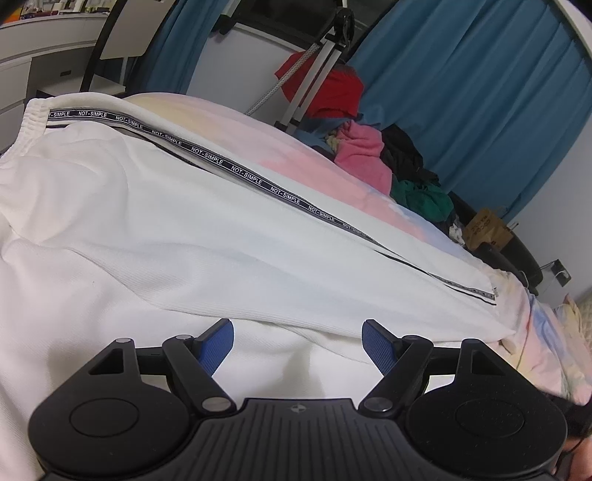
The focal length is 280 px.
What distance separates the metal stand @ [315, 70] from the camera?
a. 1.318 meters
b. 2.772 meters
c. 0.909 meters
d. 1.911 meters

c

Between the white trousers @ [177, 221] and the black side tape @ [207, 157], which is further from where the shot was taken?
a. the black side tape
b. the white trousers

a

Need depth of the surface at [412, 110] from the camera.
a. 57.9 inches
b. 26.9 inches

a

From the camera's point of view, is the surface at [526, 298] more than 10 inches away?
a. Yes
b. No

a

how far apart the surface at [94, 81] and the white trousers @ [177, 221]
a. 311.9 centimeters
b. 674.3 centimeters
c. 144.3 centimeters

c

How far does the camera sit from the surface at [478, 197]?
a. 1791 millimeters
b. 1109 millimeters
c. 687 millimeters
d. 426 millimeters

a

